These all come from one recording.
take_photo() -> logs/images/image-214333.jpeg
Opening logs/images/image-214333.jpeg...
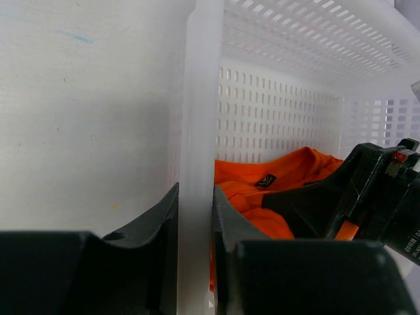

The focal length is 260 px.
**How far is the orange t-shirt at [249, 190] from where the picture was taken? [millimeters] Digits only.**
247

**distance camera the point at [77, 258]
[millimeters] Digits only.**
33

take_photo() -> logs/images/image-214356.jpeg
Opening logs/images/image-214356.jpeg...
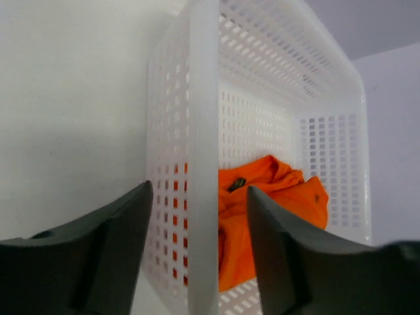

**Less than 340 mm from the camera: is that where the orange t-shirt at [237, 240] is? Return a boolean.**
True

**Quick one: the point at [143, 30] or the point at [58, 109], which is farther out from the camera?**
point at [143, 30]

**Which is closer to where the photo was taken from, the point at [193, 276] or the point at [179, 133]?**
point at [193, 276]

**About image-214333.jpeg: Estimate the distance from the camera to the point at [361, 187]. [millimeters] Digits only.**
173

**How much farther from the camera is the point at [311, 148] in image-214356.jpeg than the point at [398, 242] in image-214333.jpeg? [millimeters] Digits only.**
220

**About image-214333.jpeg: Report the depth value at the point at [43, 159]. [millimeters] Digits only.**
165

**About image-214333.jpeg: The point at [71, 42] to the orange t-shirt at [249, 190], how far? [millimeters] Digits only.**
186

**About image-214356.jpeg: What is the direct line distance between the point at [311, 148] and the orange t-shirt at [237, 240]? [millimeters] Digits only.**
263

